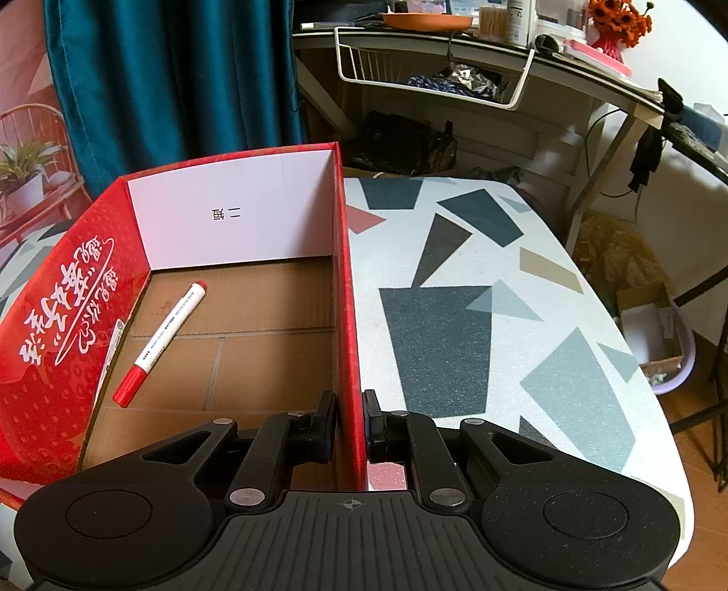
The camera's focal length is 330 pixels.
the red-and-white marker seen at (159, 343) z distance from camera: 26.8 centimeters
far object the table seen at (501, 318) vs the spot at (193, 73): the spot at (193, 73)
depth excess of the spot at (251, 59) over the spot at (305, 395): 21.7 centimeters
